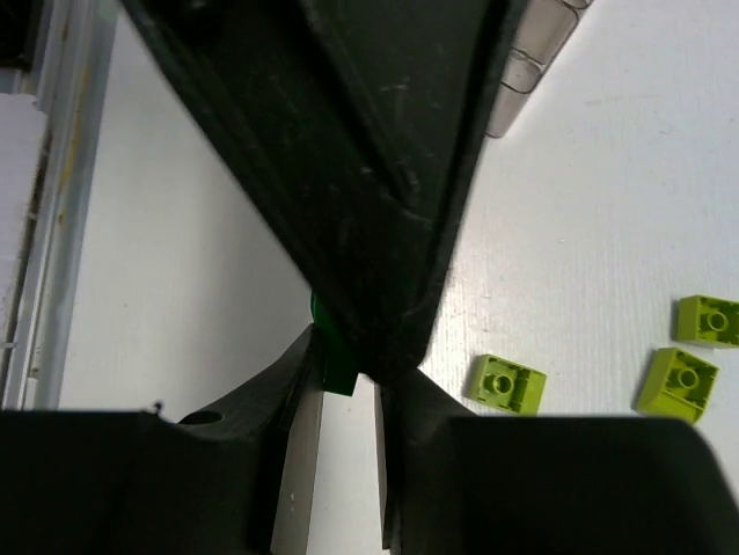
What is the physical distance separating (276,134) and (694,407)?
33.4 centimetres

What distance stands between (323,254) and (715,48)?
0.454 meters

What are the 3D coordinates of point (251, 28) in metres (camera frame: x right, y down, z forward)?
(-0.021, -0.044, 0.080)

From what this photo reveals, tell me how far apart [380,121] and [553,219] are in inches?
11.50

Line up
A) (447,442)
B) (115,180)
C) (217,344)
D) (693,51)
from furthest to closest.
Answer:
1. (693,51)
2. (115,180)
3. (217,344)
4. (447,442)

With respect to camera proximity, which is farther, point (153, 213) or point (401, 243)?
point (153, 213)

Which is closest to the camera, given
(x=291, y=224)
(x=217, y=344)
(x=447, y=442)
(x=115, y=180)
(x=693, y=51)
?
(x=447, y=442)

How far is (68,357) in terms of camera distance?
31.1cm

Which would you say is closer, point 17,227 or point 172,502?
point 172,502

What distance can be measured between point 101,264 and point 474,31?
12.84 inches

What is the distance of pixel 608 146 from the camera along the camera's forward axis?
0.355m

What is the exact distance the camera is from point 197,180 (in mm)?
340

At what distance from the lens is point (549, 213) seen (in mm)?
342

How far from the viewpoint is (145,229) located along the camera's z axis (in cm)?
33.1

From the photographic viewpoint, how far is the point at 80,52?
0.363 meters

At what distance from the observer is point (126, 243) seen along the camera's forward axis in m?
0.329

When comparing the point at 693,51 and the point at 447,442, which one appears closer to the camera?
the point at 447,442

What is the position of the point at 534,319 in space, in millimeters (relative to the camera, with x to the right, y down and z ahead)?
(119, 30, 326)

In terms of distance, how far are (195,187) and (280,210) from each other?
0.936ft

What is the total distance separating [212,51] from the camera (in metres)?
0.079

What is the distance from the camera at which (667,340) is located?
0.325 meters

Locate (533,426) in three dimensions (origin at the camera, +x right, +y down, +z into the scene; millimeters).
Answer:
(12, 11, 34)
